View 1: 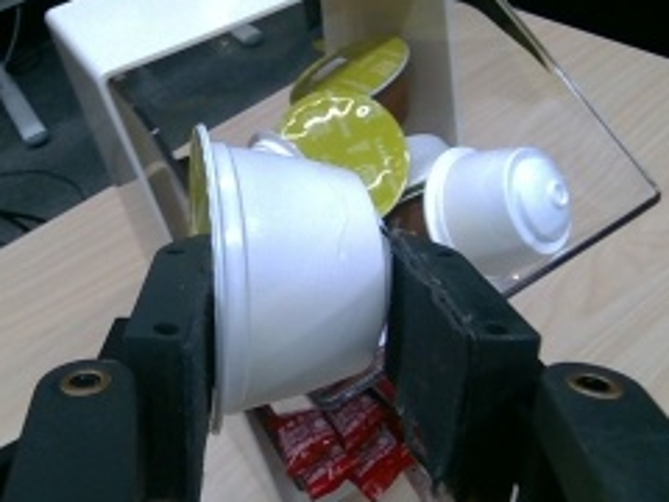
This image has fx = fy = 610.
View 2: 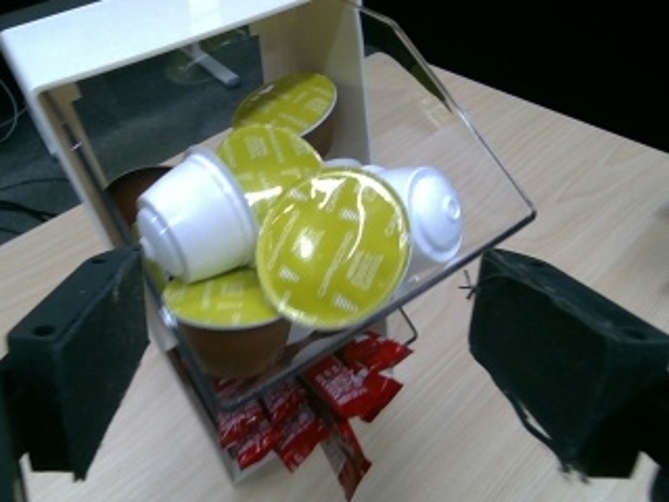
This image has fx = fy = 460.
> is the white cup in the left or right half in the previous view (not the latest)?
right
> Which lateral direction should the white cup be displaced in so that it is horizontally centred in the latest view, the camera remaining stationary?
right
